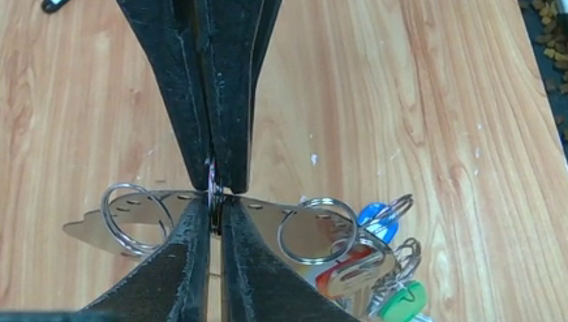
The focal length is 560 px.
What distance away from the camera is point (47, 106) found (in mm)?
417

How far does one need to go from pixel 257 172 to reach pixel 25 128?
0.19 meters

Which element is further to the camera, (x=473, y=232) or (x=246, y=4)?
(x=473, y=232)

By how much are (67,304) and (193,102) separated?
0.926 feet

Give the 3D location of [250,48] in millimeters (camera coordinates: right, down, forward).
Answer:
(-7, -23, 114)

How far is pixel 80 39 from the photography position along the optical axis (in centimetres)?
43.5

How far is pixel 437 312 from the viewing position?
309 mm

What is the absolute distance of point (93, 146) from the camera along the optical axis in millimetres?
393

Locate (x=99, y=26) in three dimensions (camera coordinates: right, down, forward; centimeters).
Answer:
(-14.8, -10.8, 43.6)

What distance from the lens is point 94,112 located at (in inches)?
15.94

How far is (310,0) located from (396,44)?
0.234 feet

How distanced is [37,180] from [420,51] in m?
0.28

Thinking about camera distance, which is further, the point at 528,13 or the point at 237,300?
the point at 528,13

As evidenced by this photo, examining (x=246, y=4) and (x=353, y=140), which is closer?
(x=246, y=4)

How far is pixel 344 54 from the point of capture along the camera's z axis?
0.38 meters

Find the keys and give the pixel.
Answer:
[356, 263]

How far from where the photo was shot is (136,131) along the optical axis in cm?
39.1

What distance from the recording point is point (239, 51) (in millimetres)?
114
